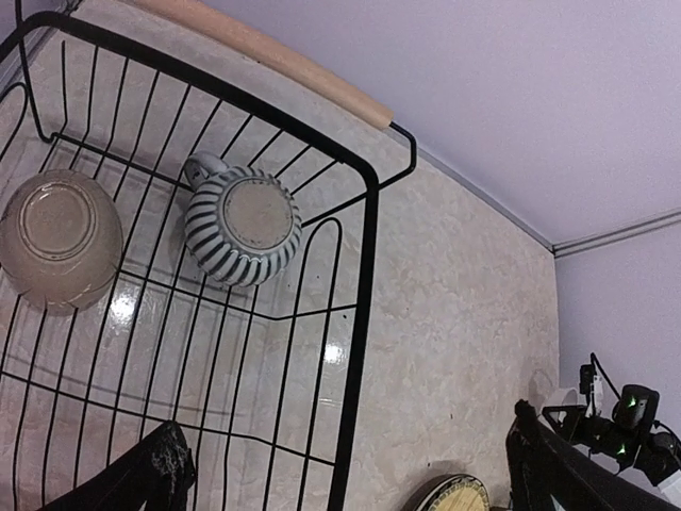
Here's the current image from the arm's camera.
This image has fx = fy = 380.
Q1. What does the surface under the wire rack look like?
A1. It is a shiny, pale surface with a marbled pattern.

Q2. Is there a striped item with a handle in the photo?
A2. Yes, there is a striped item with a handle.

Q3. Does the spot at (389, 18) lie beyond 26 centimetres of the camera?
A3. Yes

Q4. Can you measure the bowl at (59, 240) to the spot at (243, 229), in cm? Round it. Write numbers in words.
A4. Fourteen centimetres

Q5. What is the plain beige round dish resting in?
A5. A black wire rack

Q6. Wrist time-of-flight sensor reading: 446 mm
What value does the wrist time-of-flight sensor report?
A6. 446 mm

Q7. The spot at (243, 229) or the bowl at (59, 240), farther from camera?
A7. The spot at (243, 229)

